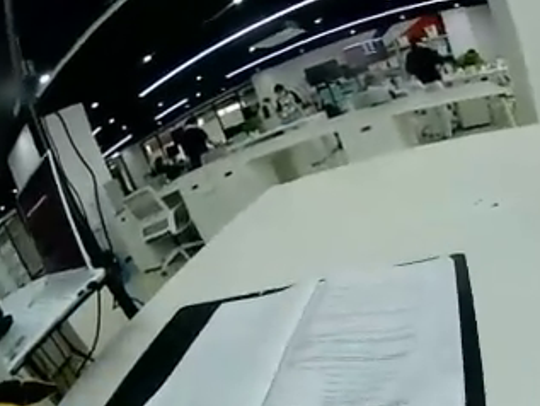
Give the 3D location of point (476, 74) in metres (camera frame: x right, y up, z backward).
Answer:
(2.637, 1.891, -4.099)

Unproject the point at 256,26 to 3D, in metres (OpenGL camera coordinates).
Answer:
(-0.329, 2.754, -5.144)

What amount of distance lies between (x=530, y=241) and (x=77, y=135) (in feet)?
16.60

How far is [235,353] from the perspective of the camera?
16.19 inches

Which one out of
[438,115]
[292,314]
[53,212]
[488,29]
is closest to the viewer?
[292,314]

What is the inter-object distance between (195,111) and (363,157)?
462.2 cm

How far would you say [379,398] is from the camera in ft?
0.81

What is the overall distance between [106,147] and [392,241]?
6.28m

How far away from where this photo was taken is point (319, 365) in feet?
1.05

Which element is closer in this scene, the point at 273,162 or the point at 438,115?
the point at 273,162

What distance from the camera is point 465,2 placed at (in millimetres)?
5197

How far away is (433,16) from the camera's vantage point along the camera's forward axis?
5519 mm

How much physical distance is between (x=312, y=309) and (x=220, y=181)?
2528mm

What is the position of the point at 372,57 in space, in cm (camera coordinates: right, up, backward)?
(136.8, 218.6, -482.8)

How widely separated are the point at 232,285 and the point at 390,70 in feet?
16.15

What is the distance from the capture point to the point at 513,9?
190.6 centimetres

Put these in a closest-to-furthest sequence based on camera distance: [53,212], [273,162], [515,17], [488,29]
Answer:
[53,212] < [515,17] < [273,162] < [488,29]

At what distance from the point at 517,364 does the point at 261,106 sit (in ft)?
20.91

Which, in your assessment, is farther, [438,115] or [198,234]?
[438,115]

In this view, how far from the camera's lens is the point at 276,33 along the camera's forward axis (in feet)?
19.98

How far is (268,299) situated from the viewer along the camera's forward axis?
510 millimetres

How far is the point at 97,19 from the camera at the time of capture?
292.0 centimetres

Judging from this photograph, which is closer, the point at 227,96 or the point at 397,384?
the point at 397,384
